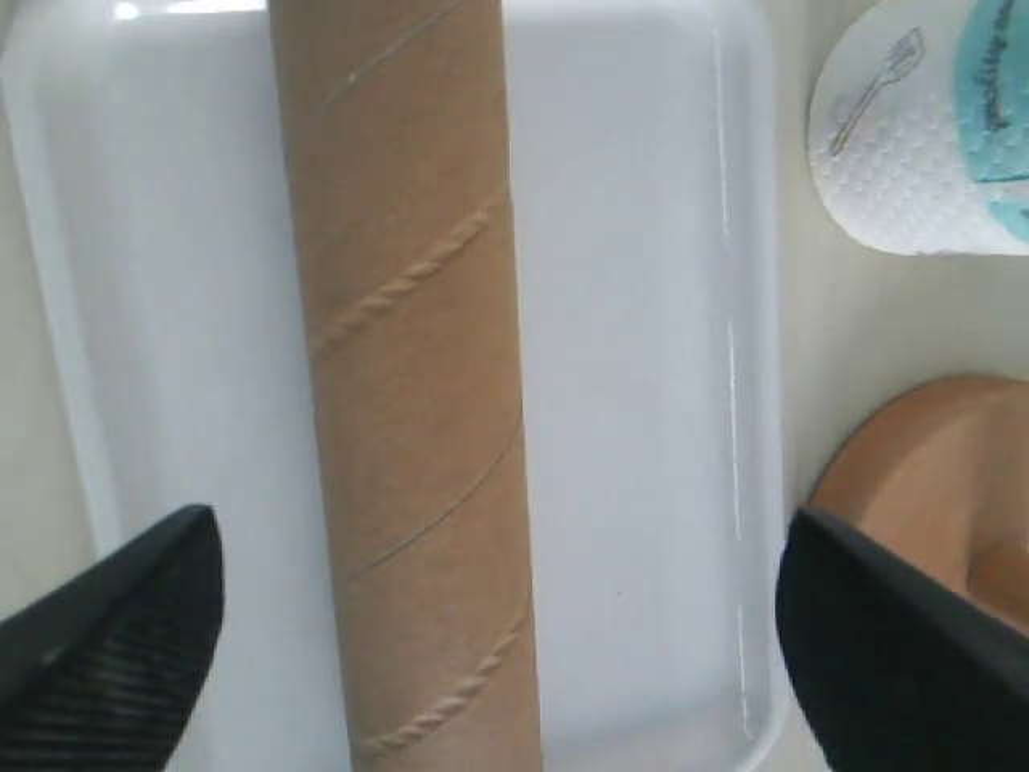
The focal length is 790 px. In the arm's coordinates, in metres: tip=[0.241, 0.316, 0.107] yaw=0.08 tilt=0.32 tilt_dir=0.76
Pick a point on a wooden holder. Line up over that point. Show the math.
Wooden holder: at (933, 484)
Spot straight below the gripper: (444, 463)
Gap right in the image ≈ 0.163 m
Gap up in the image ≈ -0.027 m
Image right, in the arm's axes = (cos(yaw), sin(yaw)) = (cos(0.08), sin(0.08)) = (0.997, 0.080)
Image up, in the arm's axes = (-sin(yaw), cos(yaw)) = (-0.080, 0.997)
Move = gap right · image right + gap up · image up = 0.163 · (0.997, 0.080) + (-0.027) · (-0.080, 0.997) = (0.165, -0.014) m
New position = tip + move = (0.241, 0.316) + (0.165, -0.014) = (0.406, 0.302) m
Length of the move = √(0.165² + (-0.014)²) = 0.166 m
Lined up before the move (within 0.02 m)? 0.166 ≥ 0.02, so no
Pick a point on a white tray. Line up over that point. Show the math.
White tray: at (643, 322)
Spot straight below the gripper: (444, 463)
Gap right in the image ≈ 0.072 m
Gap up in the image ≈ 0.023 m
Image right, in the arm's axes = (cos(yaw), sin(yaw)) = (cos(0.08), sin(0.08)) = (0.997, 0.080)
Image up, in the arm's axes = (-sin(yaw), cos(yaw)) = (-0.080, 0.997)
Move = gap right · image right + gap up · image up = 0.072 · (0.997, 0.080) + 0.023 · (-0.080, 0.997) = (0.070, 0.029) m
New position = tip + move = (0.241, 0.316) + (0.070, 0.029) = (0.311, 0.345) m
Length of the move = √(0.070² + 0.029²) = 0.076 m
Lined up before the move (within 0.02 m)? 0.076 ≥ 0.02, so no
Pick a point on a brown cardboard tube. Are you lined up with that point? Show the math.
Brown cardboard tube: at (410, 370)
Spot straight below the gripper: (444, 463)
Gap right in the image ≈ -0.007 m
Gap up in the image ≈ 0.021 m
Image right, in the arm's axes = (cos(yaw), sin(yaw)) = (cos(0.08), sin(0.08)) = (0.997, 0.080)
Image up, in the arm's axes = (-sin(yaw), cos(yaw)) = (-0.080, 0.997)
Move = gap right · image right + gap up · image up = -0.007 · (0.997, 0.080) + 0.021 · (-0.080, 0.997) = (-0.009, 0.020) m
New position = tip + move = (0.241, 0.316) + (-0.009, 0.020) = (0.232, 0.336) m
Length of the move = √((-0.009)² + 0.020²) = 0.022 m
Lined up (within 0.02 m)? 0.022 ≥ 0.02, so no
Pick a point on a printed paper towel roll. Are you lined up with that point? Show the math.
Printed paper towel roll: at (925, 131)
Spot straight below the gripper: (444, 463)
Gap right in the image ≈ 0.122 m
Gap up in the image ≈ 0.077 m
Image right, in the arm's axes = (cos(yaw), sin(yaw)) = (cos(0.08), sin(0.08)) = (0.997, 0.080)
Image up, in the arm's axes = (-sin(yaw), cos(yaw)) = (-0.080, 0.997)
Move = gap right · image right + gap up · image up = 0.122 · (0.997, 0.080) + 0.077 · (-0.080, 0.997) = (0.115, 0.087) m
New position = tip + move = (0.241, 0.316) + (0.115, 0.087) = (0.356, 0.403) m
Length of the move = √(0.115² + 0.087²) = 0.144 m
Lined up (within 0.02 m)? 0.144 ≥ 0.02, so no
